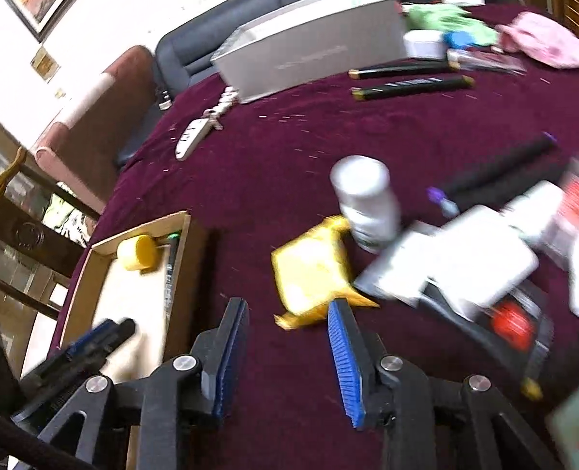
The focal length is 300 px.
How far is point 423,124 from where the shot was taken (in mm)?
275

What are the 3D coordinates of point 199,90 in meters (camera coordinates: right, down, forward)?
(-0.204, -0.328, 0.602)

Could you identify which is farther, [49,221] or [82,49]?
[49,221]

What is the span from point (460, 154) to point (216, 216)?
263 mm

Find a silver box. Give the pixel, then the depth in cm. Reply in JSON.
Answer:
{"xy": [311, 46], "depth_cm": 35.6}

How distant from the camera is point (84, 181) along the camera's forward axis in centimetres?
112.6

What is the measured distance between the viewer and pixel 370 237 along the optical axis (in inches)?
8.00

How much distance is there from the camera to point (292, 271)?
0.22 meters

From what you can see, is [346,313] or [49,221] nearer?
[346,313]

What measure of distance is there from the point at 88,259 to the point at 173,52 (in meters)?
1.43

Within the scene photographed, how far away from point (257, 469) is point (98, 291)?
31.7cm

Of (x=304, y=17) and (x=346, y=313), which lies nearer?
(x=346, y=313)

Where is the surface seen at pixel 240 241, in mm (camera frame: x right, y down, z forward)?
(-48, 6, 294)

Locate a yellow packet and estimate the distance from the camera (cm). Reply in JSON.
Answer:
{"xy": [311, 273], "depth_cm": 20.8}

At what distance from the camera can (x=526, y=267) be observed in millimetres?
119

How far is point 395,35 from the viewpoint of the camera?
1.039 ft

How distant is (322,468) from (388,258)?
0.489ft

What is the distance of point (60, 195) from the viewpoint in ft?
2.42

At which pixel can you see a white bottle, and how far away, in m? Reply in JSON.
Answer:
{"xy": [367, 201], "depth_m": 0.174}

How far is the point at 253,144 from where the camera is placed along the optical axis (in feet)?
1.25

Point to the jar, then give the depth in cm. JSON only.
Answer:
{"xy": [137, 253], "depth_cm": 30.0}
